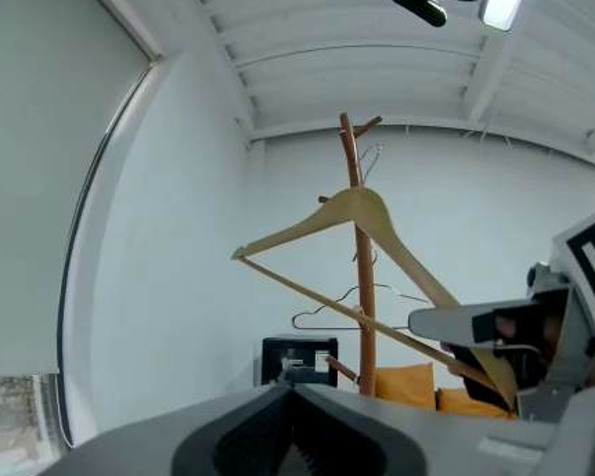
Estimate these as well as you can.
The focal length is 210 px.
Prompt: i need the depth for the stand at 364,295
Use cm. Answer in a sentence.
Response: That's 41 cm.

Prompt: Hey, which is nearer the camera, pixel 404,231 or pixel 107,419? Tell me briefly.
Response: Pixel 107,419, it seems.

Prompt: Compute the depth of pixel 130,316 in camera coordinates. Use cm. Answer in a sentence.
Response: That's 57 cm.

Prompt: Tell me the distance between the camera and pixel 223,188. Use cm. Tell me briefly.
Response: Estimated at 138 cm.

Prompt: what is distance between pixel 202,220 and the stand at 364,295
Use cm. Answer in a sentence.
Response: It's about 99 cm.

Prompt: Please compare pixel 258,188 and pixel 202,220 and say which is nearer to the camera. Answer in a sentence.
Response: That's pixel 202,220.

Prompt: How far is pixel 292,294 from me, looking through this camera? Use cm. Tell me briefly.
Response: Roughly 143 cm from the viewpoint.

